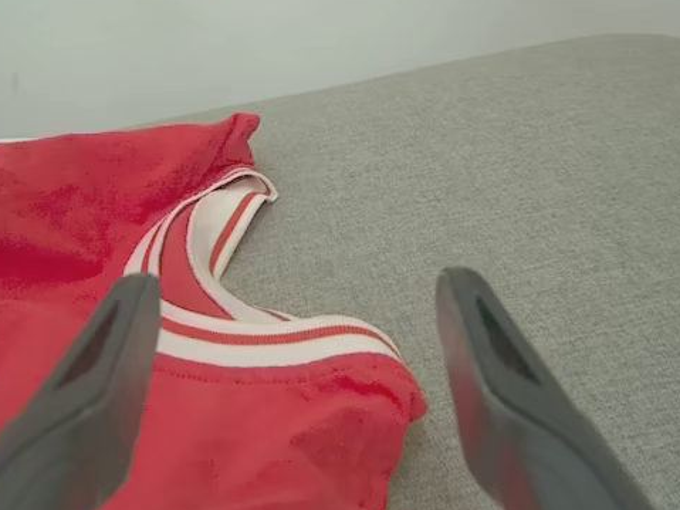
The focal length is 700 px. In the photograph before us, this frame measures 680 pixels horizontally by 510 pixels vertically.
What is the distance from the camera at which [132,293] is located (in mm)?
102

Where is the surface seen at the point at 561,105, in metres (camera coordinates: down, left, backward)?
(-0.077, -0.115, -0.364)

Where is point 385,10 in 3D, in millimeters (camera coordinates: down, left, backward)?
(-204, -39, -589)

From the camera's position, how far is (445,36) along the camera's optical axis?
1.996ft

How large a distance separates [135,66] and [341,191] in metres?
0.342

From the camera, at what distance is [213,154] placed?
11.72 inches

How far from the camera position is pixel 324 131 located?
0.365 meters

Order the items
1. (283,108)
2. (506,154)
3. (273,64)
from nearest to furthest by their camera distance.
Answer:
1. (506,154)
2. (283,108)
3. (273,64)

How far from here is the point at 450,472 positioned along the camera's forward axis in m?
0.183

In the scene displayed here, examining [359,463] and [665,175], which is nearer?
[359,463]

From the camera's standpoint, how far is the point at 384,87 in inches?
16.55

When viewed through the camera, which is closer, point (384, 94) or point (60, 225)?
point (60, 225)

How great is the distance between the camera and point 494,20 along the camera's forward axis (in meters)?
0.609

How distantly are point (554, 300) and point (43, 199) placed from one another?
0.631ft

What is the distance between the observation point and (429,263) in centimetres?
25.6

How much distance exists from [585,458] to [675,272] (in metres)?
0.188

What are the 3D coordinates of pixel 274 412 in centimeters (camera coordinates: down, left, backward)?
(4.0, 1.6, -17.7)

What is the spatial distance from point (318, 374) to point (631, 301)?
11.2cm

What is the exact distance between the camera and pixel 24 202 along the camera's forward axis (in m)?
0.260

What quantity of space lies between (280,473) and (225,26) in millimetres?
485

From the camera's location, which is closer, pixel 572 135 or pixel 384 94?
pixel 572 135

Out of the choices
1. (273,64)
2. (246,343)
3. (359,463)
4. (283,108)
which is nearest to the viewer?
(359,463)
